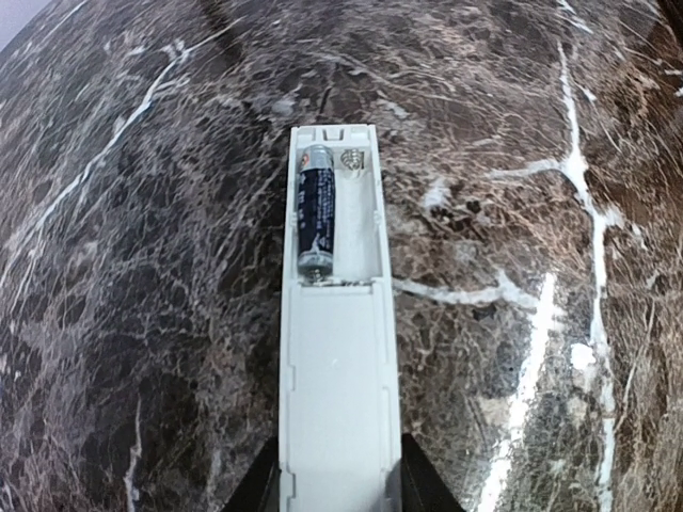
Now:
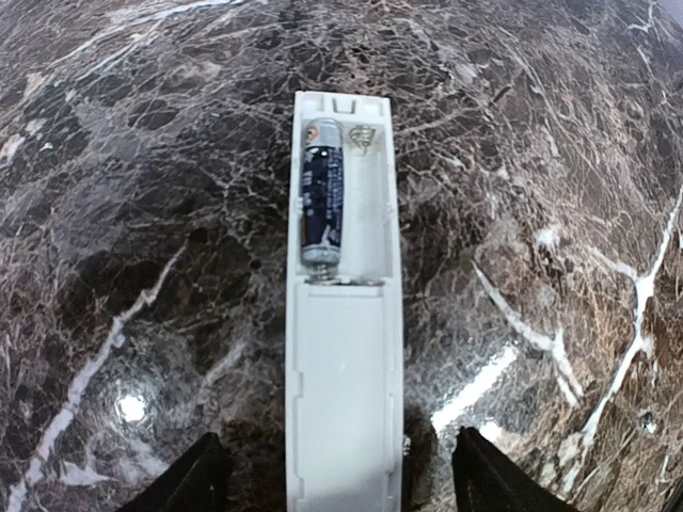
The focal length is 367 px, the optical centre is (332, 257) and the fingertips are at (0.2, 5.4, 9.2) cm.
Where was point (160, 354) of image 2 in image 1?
[167, 489]
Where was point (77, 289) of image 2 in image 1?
[90, 470]
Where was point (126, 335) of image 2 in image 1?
[138, 487]
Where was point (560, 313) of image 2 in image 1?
[490, 256]
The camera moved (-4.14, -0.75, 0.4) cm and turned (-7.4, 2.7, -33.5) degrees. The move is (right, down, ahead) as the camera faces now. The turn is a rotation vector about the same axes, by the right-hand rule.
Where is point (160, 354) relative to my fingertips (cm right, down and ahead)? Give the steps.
Same point in image 1: (167, 489)
Lens distortion: too large to triangulate
Depth ≈ 10.0 cm
Right of the camera ≈ -5.2 cm
Down from the camera ≈ 2.9 cm
From the fingertips = (right, down, depth) - fingertips = (-5.2, 2.9, 10.0) - (0.2, 5.4, 9.2) = (-5.4, -2.5, 0.8) cm
Between the fingers? no
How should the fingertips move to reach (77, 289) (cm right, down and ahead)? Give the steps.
Same point in image 1: (90, 470)
Lens distortion: too large to triangulate
Depth ≈ 10.1 cm
Right of the camera ≈ -8.5 cm
Down from the camera ≈ 1.1 cm
From the fingertips = (right, down, depth) - fingertips = (-8.5, 1.1, 10.1) - (0.2, 5.4, 9.2) = (-8.7, -4.3, 0.9) cm
Between the fingers? no
